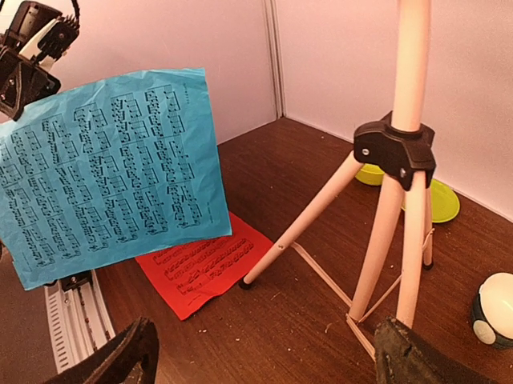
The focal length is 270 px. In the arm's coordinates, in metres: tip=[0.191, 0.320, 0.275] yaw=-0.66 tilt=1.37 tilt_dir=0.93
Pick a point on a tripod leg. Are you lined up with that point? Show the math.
Tripod leg: pixel (393, 192)
Going straight down, the gripper lands: below the image
Error right in the image ≈ 0.093 m
Error up in the image ≈ 0.105 m
Image right, in the arm's axes = (cos(yaw), sin(yaw)) = (cos(-0.66), sin(-0.66)) = (0.790, -0.613)
Image up, in the arm's axes = (-sin(yaw), cos(yaw)) = (0.613, 0.790)
Move = error right × image right + error up × image up = 0.093 × (0.790, -0.613) + 0.105 × (0.613, 0.790) = (0.138, 0.026) m
Goal = tip + move = (0.191, 0.320) + (0.138, 0.026) = (0.329, 0.346) m
Length of the move = √(0.138² + 0.026²) = 0.140 m
Lined up (within 0.02 m)? 0.140 ≥ 0.02, so no
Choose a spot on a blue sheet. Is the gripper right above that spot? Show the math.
Blue sheet: pixel (111, 171)
Going straight down, the gripper lands: below the image
Error right in the image ≈ -0.161 m
Error up in the image ≈ 0.175 m
Image right, in the arm's axes = (cos(yaw), sin(yaw)) = (cos(-0.66), sin(-0.66)) = (0.790, -0.613)
Image up, in the arm's axes = (-sin(yaw), cos(yaw)) = (0.613, 0.790)
Move = error right × image right + error up × image up = -0.161 × (0.790, -0.613) + 0.175 × (0.613, 0.790) = (-0.020, 0.237) m
Goal = tip + move = (0.191, 0.320) + (-0.020, 0.237) = (0.171, 0.557) m
Length of the move = √((-0.020)² + 0.237²) = 0.238 m
Lined up (within 0.02 m)? 0.238 ≥ 0.02, so no
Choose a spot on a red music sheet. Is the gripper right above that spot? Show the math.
Red music sheet: pixel (191, 274)
Going straight down, the gripper lands: below the image
Error right in the image ≈ -0.151 m
Error up in the image ≈ 0.230 m
Image right, in the arm's axes = (cos(yaw), sin(yaw)) = (cos(-0.66), sin(-0.66)) = (0.790, -0.613)
Image up, in the arm's axes = (-sin(yaw), cos(yaw)) = (0.613, 0.790)
Move = error right × image right + error up × image up = -0.151 × (0.790, -0.613) + 0.230 × (0.613, 0.790) = (0.022, 0.274) m
Goal = tip + move = (0.191, 0.320) + (0.022, 0.274) = (0.213, 0.594) m
Length of the move = √(0.022² + 0.274²) = 0.275 m
Lined up (within 0.02 m)? 0.275 ≥ 0.02, so no
